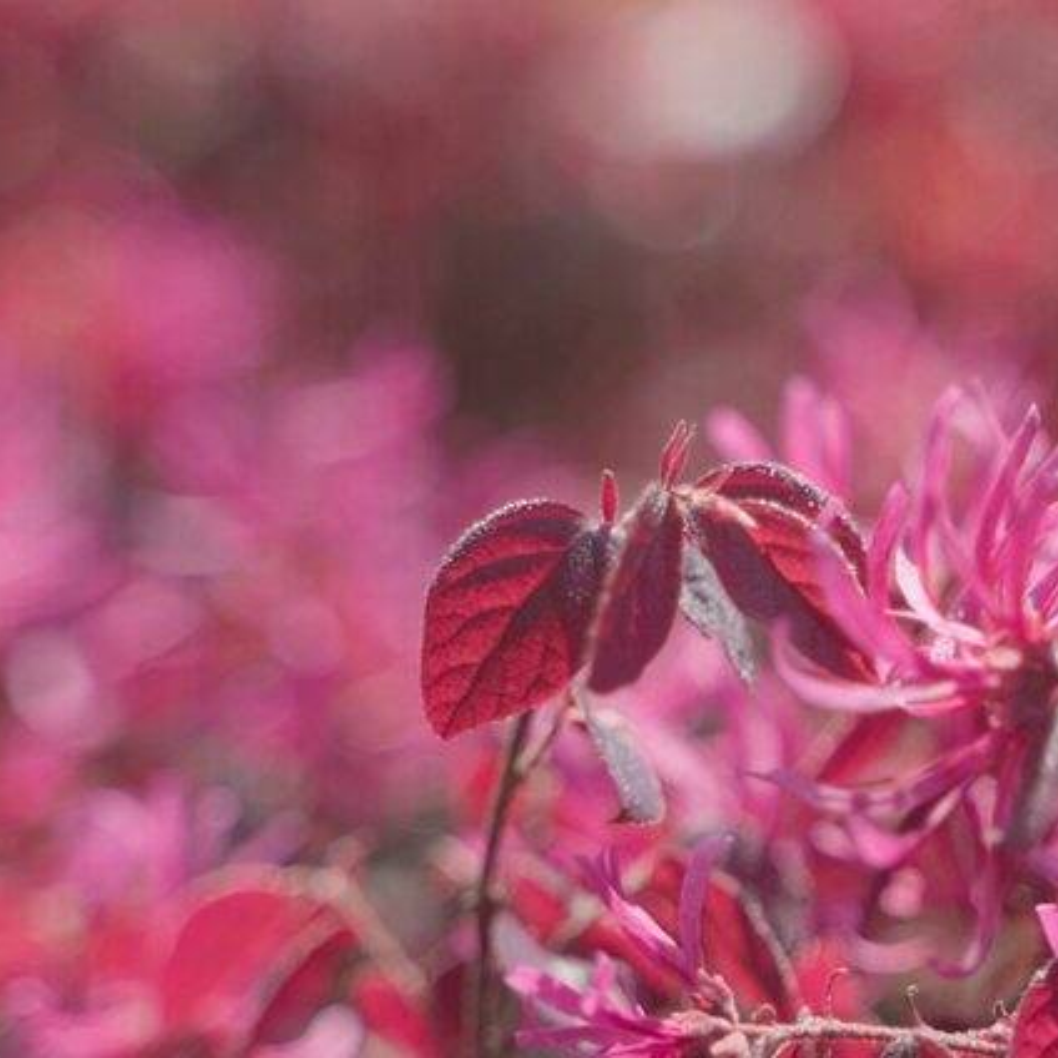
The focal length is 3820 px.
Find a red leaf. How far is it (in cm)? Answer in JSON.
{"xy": [510, 615], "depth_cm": 40.5}
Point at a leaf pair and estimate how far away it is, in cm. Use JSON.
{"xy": [632, 587], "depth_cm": 39.5}
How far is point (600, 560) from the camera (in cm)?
40.7
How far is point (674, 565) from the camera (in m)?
0.400
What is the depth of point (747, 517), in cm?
40.1
